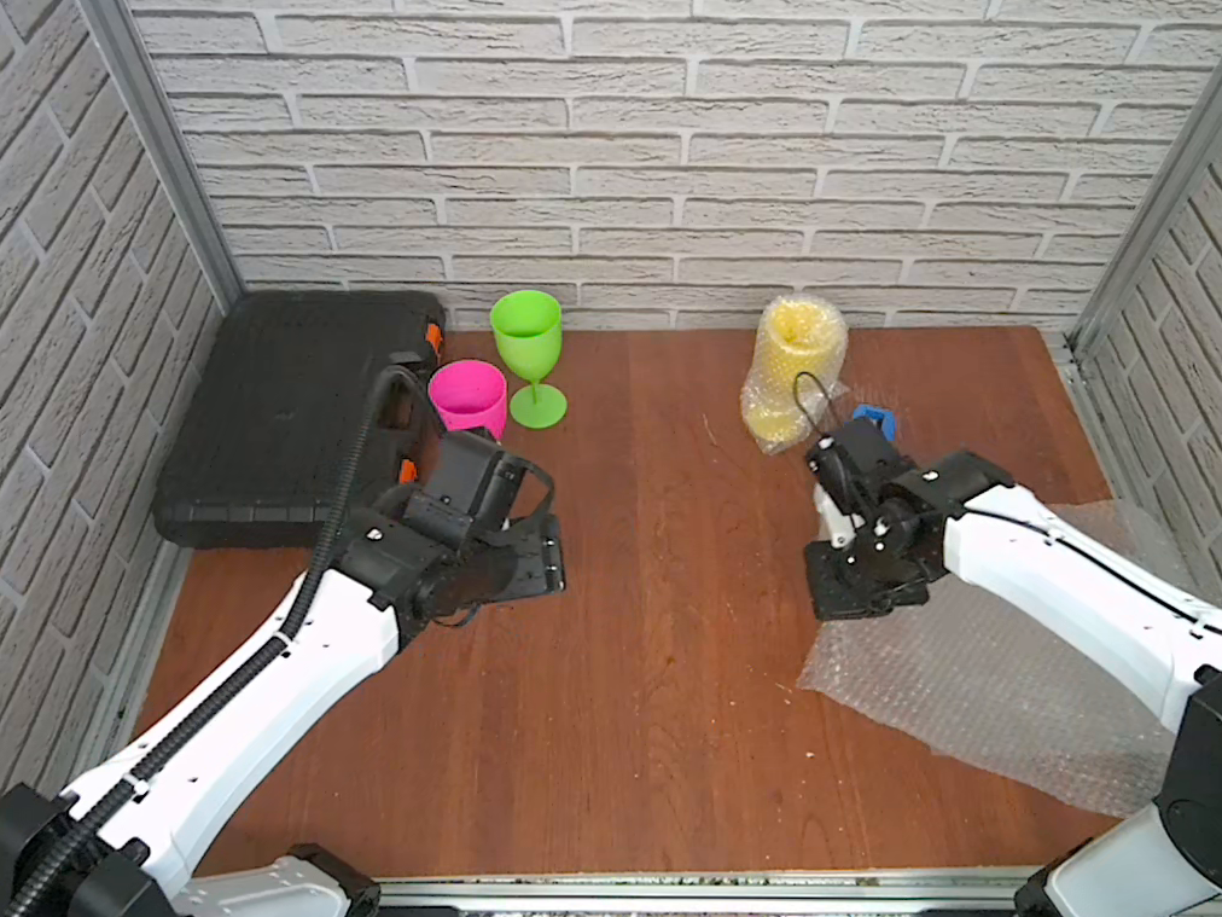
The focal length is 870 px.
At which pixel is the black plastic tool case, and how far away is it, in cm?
(303, 421), 103.9 cm
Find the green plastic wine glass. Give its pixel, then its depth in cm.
(529, 325), 104.3 cm
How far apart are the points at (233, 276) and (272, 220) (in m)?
0.099
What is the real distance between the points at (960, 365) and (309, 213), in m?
0.895
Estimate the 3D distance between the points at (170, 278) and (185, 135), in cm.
16.9
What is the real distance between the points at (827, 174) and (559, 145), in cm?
33.0
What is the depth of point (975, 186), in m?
1.089
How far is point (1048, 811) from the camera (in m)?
0.835
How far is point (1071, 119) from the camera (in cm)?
101.8
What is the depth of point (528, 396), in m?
1.138
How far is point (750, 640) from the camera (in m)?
0.943
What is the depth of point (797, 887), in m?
0.818
